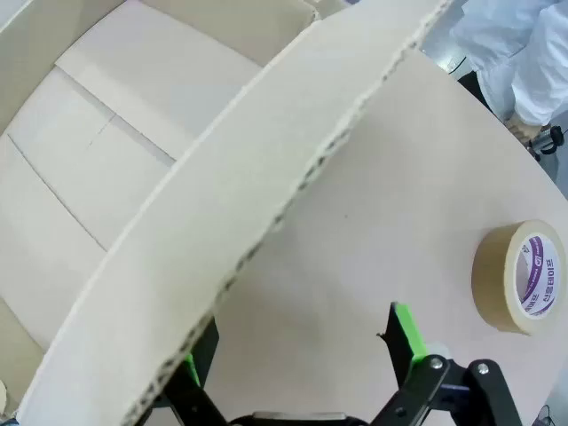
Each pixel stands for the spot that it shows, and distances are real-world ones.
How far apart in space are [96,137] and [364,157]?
252 mm

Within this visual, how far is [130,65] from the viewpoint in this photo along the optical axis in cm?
26.8

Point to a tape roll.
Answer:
(519,278)

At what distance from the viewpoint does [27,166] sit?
241mm

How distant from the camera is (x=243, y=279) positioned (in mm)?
251

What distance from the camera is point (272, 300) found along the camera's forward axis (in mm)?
250

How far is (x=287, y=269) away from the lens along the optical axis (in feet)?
0.838

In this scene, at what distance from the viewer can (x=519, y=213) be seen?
0.956ft

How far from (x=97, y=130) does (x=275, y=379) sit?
276 mm

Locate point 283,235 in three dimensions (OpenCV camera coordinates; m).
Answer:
(-0.001, 0.012, 0.259)

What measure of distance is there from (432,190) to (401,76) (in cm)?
12.8

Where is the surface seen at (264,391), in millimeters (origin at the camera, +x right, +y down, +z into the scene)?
(-17, 141, 236)

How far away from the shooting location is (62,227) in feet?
0.782

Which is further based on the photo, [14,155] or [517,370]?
[517,370]

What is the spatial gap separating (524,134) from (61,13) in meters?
0.893

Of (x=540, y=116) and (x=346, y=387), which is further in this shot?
(x=540, y=116)

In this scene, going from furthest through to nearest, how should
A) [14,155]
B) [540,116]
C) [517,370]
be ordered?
1. [540,116]
2. [517,370]
3. [14,155]

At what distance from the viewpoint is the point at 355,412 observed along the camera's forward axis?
0.240m
